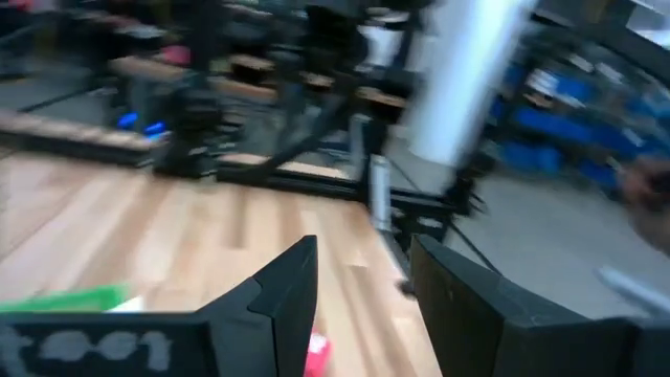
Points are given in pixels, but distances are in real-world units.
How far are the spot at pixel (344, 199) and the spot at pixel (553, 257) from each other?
roughly 302.2 cm
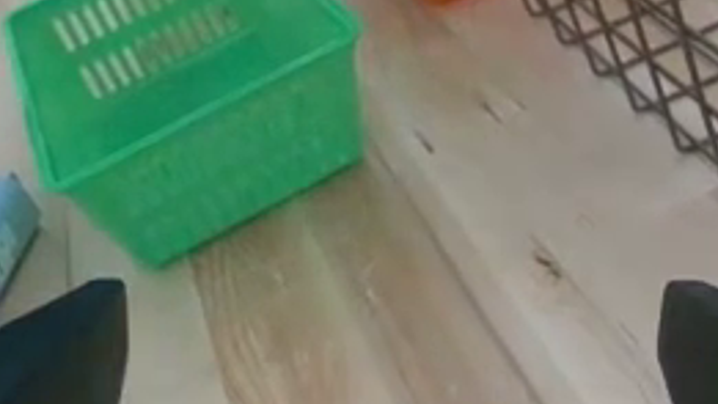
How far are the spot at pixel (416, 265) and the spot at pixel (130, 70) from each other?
roughly 18.5 cm
